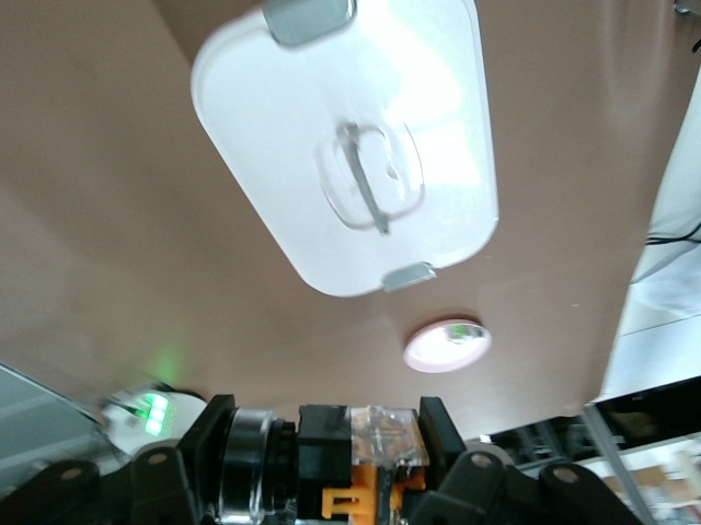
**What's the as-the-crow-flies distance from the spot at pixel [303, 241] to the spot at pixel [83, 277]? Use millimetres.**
Roughly 412 mm.

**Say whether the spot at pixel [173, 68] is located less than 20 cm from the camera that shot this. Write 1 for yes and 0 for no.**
0

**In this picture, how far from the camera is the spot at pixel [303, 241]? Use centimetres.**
I'd say 46.4 cm.

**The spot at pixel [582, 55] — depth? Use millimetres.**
Looks like 506 mm.

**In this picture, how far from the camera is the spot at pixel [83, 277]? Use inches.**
Looks like 25.7 in.

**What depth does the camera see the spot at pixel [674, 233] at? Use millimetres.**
Depth: 785 mm.

